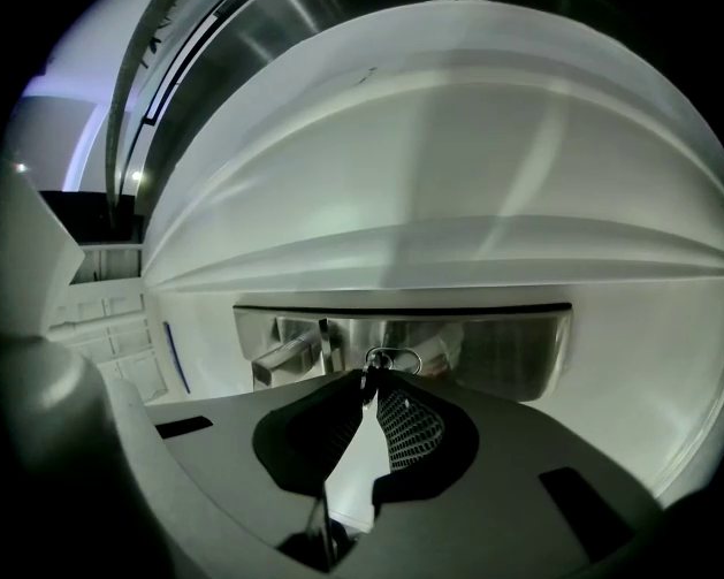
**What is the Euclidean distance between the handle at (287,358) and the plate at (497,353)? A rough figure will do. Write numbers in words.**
Sixteen centimetres

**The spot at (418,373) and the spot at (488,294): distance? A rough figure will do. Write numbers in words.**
Seven centimetres

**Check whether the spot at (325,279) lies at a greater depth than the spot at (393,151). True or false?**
True

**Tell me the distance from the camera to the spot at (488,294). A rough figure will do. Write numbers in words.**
Ten centimetres

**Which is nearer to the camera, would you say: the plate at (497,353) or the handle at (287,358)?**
The plate

